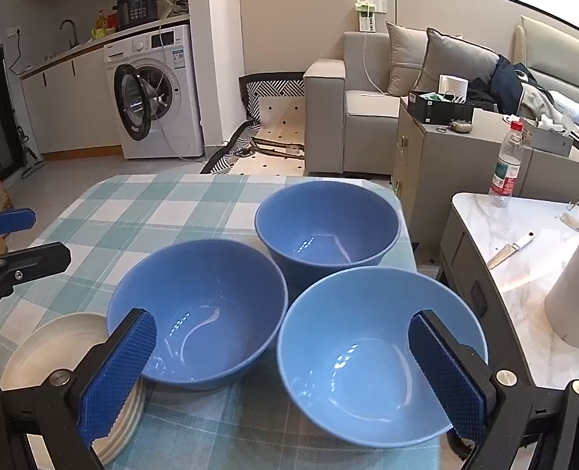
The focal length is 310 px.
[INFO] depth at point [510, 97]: 1.12 m
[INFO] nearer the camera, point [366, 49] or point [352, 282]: Point [352, 282]
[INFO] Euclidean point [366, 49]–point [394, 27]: 0.25 m
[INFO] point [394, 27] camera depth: 1.41 m
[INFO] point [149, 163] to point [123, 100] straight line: 0.46 m
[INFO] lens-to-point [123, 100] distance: 1.56 m
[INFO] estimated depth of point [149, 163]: 1.84 m
